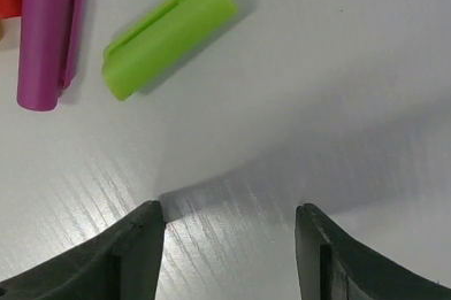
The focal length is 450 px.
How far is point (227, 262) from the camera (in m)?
0.16
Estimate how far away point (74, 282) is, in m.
0.08
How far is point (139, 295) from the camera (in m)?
0.12
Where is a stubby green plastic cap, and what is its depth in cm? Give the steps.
Position in the image: (198, 9)
Endpoints: (148, 15), (180, 56)
Apparent span = √((180 - 148)² + (56 - 15)²) = 52 px
Real span ≈ 1.5 cm
Depth = focal length × real span / apparent span = 450 × 1.5 / 52 = 13.0 cm
